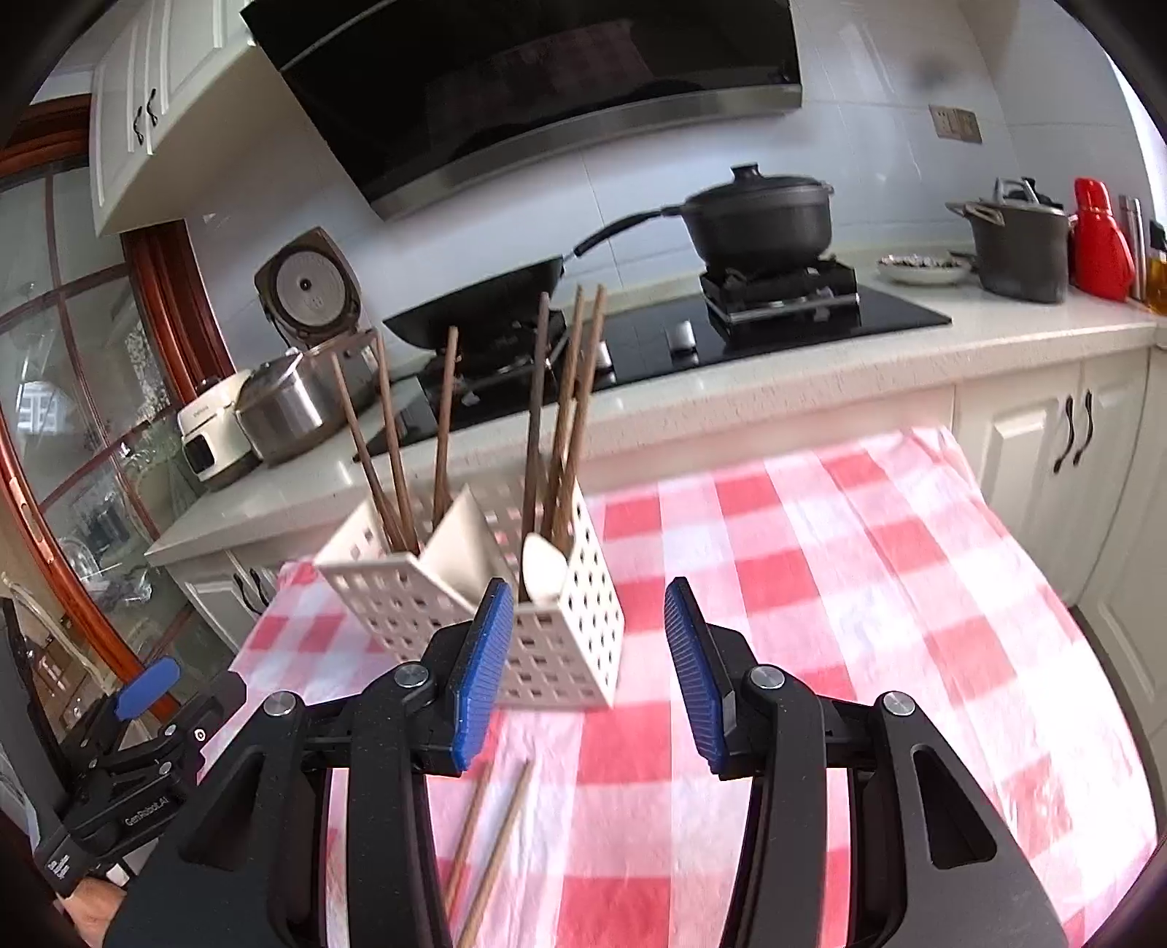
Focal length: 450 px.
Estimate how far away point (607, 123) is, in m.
0.644
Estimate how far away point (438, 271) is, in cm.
90.3
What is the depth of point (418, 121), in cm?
58.5
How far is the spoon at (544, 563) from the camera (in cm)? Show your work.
True size ≈ 3.0 cm
Endpoints: (541, 605), (546, 540)
Size in pixels = √((546 − 541)² + (605 − 540)²) = 65 px
Distance from the camera = focal length × true size ÷ size in pixels = 450 × 3.0 ÷ 65 = 20.8 cm
